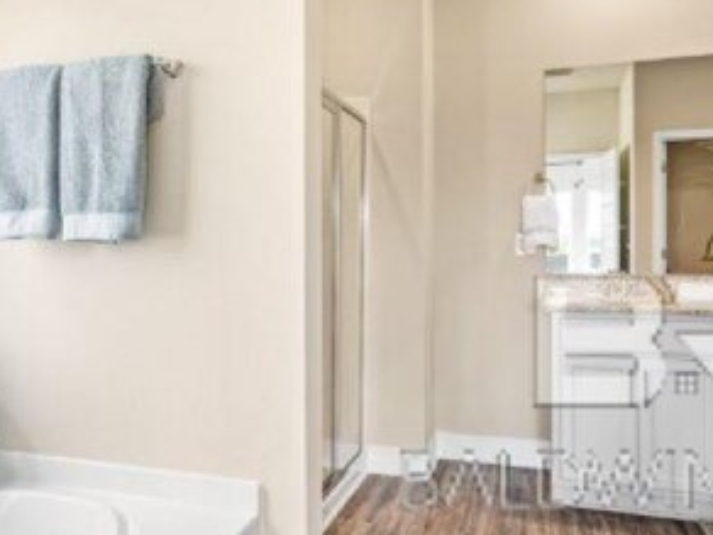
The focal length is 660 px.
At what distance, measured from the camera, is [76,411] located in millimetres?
1901

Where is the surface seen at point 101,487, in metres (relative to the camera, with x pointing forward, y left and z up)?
(1.87, 0.71, -0.61)

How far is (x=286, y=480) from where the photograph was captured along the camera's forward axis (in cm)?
175

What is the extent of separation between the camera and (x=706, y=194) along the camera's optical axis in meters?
3.10

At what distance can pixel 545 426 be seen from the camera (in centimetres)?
344

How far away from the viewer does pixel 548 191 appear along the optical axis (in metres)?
3.32

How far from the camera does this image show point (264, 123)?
170 cm

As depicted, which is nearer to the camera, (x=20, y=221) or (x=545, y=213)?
(x=20, y=221)

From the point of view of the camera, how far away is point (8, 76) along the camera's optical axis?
5.97 feet

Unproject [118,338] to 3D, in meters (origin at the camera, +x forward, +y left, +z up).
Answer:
(1.85, 0.67, -0.19)

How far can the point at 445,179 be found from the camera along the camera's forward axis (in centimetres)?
349

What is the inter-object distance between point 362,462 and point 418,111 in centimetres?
174

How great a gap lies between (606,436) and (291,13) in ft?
7.06

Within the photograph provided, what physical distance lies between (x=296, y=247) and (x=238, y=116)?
1.25 ft

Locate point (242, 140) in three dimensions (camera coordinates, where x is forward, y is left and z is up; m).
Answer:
(1.71, 0.30, 0.34)

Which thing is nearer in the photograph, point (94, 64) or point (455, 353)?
point (94, 64)

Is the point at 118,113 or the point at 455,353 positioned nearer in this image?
the point at 118,113

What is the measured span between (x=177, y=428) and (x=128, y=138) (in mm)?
789

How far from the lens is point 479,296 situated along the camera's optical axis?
3486 millimetres

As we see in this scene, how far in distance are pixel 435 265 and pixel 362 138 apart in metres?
0.79

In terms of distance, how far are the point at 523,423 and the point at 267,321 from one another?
7.01 feet
